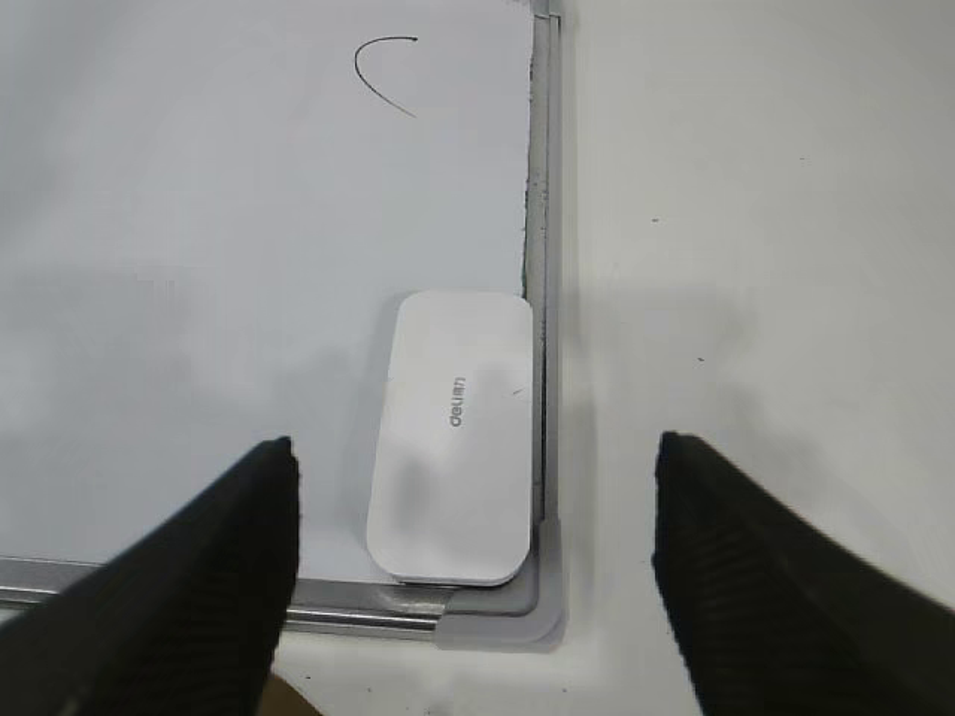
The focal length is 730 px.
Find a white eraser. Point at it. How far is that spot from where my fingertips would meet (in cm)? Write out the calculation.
Where the fingertips would meet: pixel (473, 484), depth ≈ 12.1 cm
White eraser: pixel (452, 434), depth ≈ 29.1 cm
Forward = object depth − fingertip depth = 29.1 − 12.1 = 17.0 cm
Right of the fingertips ≈ -1.0 cm
Down from the fingertips ≈ 1.6 cm
Total distance = √(forward² + right² + down²) = √(17.0² + (-1.0)² + 1.6²) = 17.1 cm
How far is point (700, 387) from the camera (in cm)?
35.3
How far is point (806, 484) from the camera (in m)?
0.325
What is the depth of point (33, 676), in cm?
6.1
